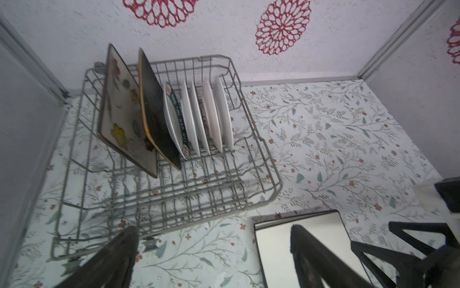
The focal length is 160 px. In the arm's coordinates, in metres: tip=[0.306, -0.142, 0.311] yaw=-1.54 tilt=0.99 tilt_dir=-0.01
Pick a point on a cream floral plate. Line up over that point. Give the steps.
Cream floral plate: pixel (122, 112)
Spot straight below the gripper: (205, 241)
Gap right in the picture ≈ -0.172 m
Gap up in the picture ≈ 0.205 m
Picture right, in the arm's axes = (cos(yaw), sin(yaw)) = (cos(-1.54), sin(-1.54)) = (0.031, -1.000)
Picture up, in the arm's axes = (-sin(yaw), cos(yaw)) = (1.000, 0.031)
Move = gap right × picture right + gap up × picture up = -0.172 × (0.031, -1.000) + 0.205 × (1.000, 0.031) = (0.200, 0.178) m
New position = tip + move = (0.306, -0.142) + (0.200, 0.178) = (0.506, 0.036) m
Length of the move = √(0.200² + 0.178²) = 0.268 m
Lined up already (within 0.02 m)? 0.268 ≥ 0.02, so no
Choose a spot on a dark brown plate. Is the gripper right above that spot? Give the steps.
Dark brown plate: pixel (156, 119)
Spot straight below the gripper: (205, 241)
Gap right in the picture ≈ -0.105 m
Gap up in the picture ≈ 0.194 m
Picture right, in the arm's axes = (cos(yaw), sin(yaw)) = (cos(-1.54), sin(-1.54)) = (0.031, -1.000)
Picture up, in the arm's axes = (-sin(yaw), cos(yaw)) = (1.000, 0.031)
Move = gap right × picture right + gap up × picture up = -0.105 × (0.031, -1.000) + 0.194 × (1.000, 0.031) = (0.191, 0.111) m
New position = tip + move = (0.306, -0.142) + (0.191, 0.111) = (0.497, -0.031) m
Length of the move = √(0.191² + 0.111²) = 0.221 m
Lined up (within 0.02 m)? 0.221 ≥ 0.02, so no
